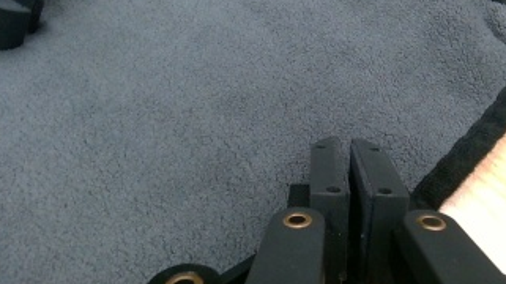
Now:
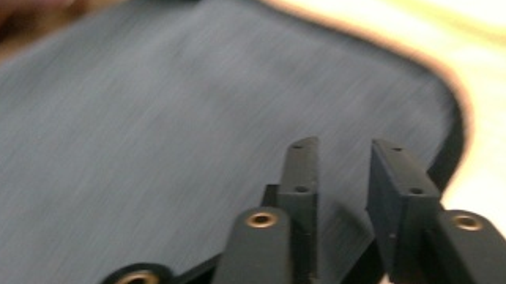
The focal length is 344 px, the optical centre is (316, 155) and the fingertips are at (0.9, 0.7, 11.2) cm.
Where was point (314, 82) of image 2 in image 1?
[372, 5]
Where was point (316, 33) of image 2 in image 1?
out of view
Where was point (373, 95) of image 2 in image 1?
[439, 19]
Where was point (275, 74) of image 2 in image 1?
out of view
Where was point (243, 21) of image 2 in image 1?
out of view
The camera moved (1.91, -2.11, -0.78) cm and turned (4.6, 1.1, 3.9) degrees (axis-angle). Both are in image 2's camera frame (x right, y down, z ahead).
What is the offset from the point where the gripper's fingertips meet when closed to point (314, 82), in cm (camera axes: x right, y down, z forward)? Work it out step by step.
Match in image 1: (372, 5)
Lens distortion: small
With the camera's turn undone = (372, 5) rotated by (-4.6, -1.1, -3.9) degrees = (355, 34)
Shift in y = 34 - 82 = -48 px
Pixels from centre = 34 - 155 = -121 px
Depth = (focal length * move down - pixels from centre * move ahead) / shift = (344 * (-2.11) - (-121) * (-0.78)) / (-48) = (-725.84 - 94.38) / (-48) = -820.22 / (-48) = 17.1 cm
Right of the camera = (x - centre x) * depth / focal length = (314 - 316) * 17.1 / 344 = -0.1 cm
Down from the camera = (y - centre y) * depth / focal length = (82 - 155) * 17.1 / 344 = -3.6 cm
Offset = (right, down, depth) - fingertips = (-0.1, -3.6, 17.1) - (0.9, 0.7, 11.2) = (-1.0, -4.3, 5.9) cm
Would the fingertips close on that exact spot? no
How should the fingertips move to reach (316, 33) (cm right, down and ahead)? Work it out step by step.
Match in image 1: out of view, so can't triangulate
Depth by eye: about 19.4 cm
Right of the camera = (x - centre x) * depth / focal length = (316 - 316) * 19.4 / 344 = 0.0 cm
Down from the camera = (y - centre y) * depth / focal length = (33 - 155) * 19.4 / 344 = -6.9 cm
Offset = (right, down, depth) - fingertips = (0.0, -6.9, 19.4) - (0.9, 0.7, 11.2) = (-0.9, -7.6, 8.2) cm
Would the fingertips close on that exact spot? no
